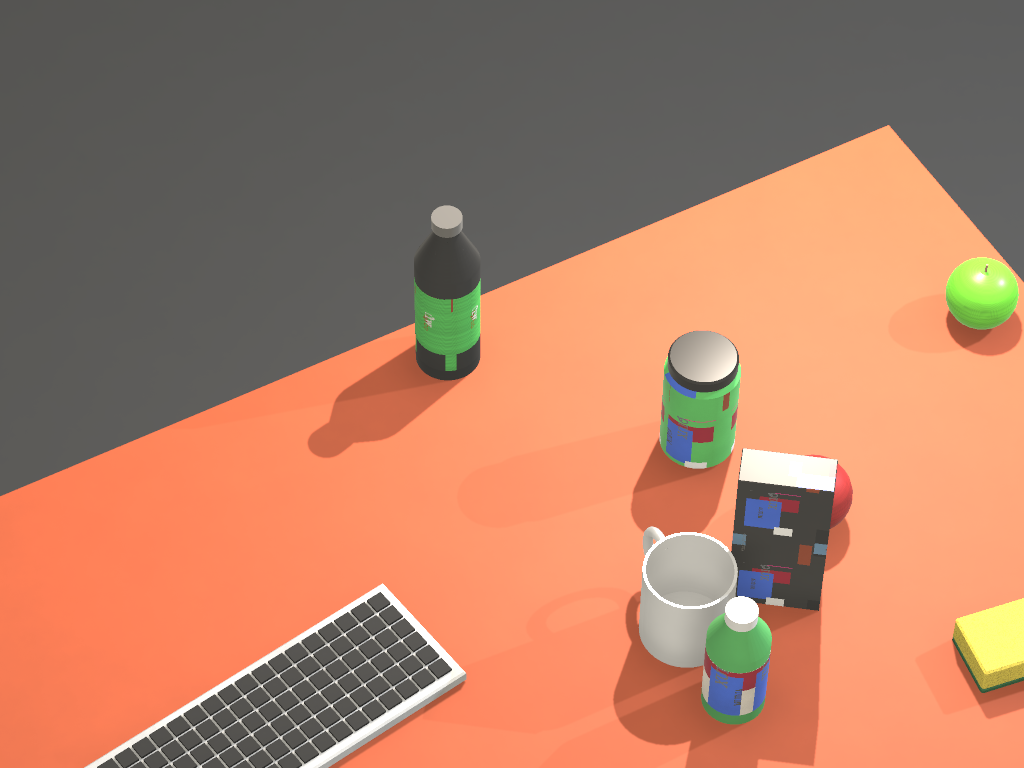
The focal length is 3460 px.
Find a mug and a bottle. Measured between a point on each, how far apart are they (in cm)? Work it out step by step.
Mug: pixel (683, 593), depth ≈ 328.1 cm
Bottle: pixel (447, 299), depth ≈ 335.3 cm
Difference in the image plane ≈ 35.9 cm
Depth difference = 335.3 - 328.1 = 7.2 cm
Straight-line distance = √(difference in the image plane² + depth difference²) = √(35.9² + 7.2²) = 36.6 cm
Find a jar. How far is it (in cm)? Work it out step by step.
Pixel: (700, 399)
Edges: (662, 396), (737, 402)
Apparent size = √((737 - 662)² + (402 - 396)²) = 75 px
True size ≈ 7.2 cm
Distance from the camera = focal length × true size / apparent size = 3460 × 7.2 / 75 = 332.2 cm
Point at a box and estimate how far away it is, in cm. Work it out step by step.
Pixel: (782, 527)
Edges: (734, 523), (828, 535)
Apparent size = √((828 - 734)² + (535 - 523)²) = 95 px
True size ≈ 8.6 cm
Distance from the camera = focal length × true size / apparent size = 3460 × 8.6 / 95 = 313.2 cm
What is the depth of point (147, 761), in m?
3.142
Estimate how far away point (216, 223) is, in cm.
448.3
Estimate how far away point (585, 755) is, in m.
3.170
